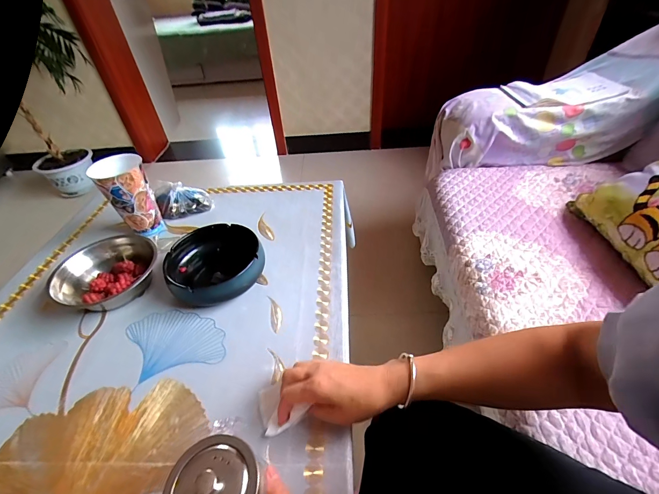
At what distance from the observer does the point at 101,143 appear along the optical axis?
1.765 metres

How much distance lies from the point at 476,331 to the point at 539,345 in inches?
10.82

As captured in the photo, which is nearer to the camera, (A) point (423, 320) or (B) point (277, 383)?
(B) point (277, 383)

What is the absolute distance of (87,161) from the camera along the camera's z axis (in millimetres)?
1625

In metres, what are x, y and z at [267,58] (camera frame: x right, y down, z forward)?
(-0.303, -0.916, 1.541)

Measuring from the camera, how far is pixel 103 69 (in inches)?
63.75

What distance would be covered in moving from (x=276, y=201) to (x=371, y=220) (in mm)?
1133

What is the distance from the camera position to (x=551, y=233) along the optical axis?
717mm

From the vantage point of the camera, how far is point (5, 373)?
0.454 metres

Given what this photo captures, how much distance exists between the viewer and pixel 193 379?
1.407 feet

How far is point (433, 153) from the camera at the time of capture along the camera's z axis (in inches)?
38.32

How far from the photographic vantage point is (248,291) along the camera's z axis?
53.4cm

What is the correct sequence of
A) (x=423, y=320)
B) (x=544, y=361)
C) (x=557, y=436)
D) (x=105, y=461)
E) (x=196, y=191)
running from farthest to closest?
1. (x=423, y=320)
2. (x=196, y=191)
3. (x=557, y=436)
4. (x=105, y=461)
5. (x=544, y=361)

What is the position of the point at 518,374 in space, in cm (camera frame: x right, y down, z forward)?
(19.7, 13.3, 33.1)

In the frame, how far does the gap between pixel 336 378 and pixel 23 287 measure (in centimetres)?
61.5

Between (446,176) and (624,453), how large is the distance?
664 mm

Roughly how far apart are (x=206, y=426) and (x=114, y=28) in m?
2.135

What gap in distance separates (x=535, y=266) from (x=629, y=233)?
177mm

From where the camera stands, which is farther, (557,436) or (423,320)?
(423,320)

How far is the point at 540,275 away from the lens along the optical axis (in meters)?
0.629

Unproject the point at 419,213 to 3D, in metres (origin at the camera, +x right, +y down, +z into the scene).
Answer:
(0.276, -0.102, 0.970)

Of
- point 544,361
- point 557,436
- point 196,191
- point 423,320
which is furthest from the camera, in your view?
point 423,320

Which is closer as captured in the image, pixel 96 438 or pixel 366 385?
pixel 366 385
